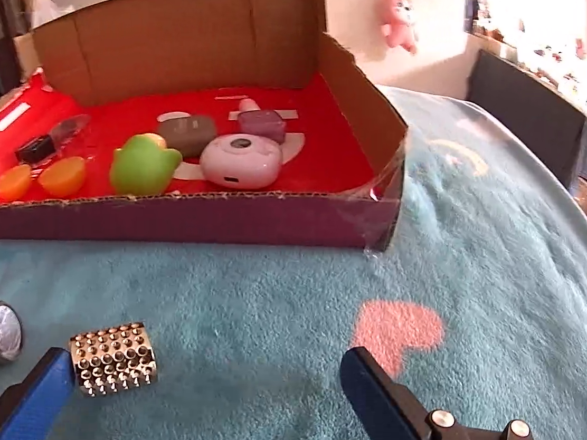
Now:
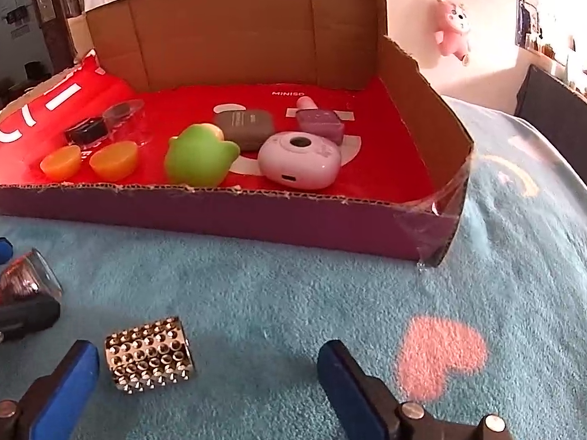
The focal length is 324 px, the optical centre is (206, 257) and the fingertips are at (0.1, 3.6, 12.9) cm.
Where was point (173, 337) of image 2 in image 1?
[139, 342]
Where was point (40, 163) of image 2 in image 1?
out of view
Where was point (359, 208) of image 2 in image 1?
[296, 201]
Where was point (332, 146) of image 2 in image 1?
[273, 145]
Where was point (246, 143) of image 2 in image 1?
[189, 149]
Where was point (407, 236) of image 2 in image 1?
[349, 224]
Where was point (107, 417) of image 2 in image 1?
[72, 426]
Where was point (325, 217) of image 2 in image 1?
[266, 213]
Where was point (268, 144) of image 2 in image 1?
[210, 148]
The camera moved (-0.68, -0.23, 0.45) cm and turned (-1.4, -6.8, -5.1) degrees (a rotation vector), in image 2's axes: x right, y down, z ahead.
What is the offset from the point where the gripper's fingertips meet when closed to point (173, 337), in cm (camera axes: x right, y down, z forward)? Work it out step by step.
Match in image 1: (139, 342)
Lens distortion: too large to triangulate
Depth by eye: about 11.5 cm
Right of the camera = (x - centre x) * depth / focal length = (173 - 206) * 11.5 / 324 = -1.2 cm
Down from the camera = (y - centre y) * depth / focal length = (337 - 257) * 11.5 / 324 = 2.8 cm
Offset = (right, down, depth) - fingertips = (-1.2, 2.8, 11.5) - (0.1, 3.6, 12.9) = (-1.3, -0.8, -1.4) cm
Between the fingers? maybe
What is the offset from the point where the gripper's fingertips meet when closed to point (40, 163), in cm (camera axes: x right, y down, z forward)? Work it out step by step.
Match in image 1: out of view, so can't triangulate
Depth by eye: about 24.1 cm
Right of the camera: about -14.0 cm
Down from the camera: about -8.0 cm
Offset = (right, down, depth) - fingertips = (-14.0, -8.0, 24.1) - (0.1, 3.6, 12.9) = (-14.1, -11.6, 11.2) cm
Between the fingers? no
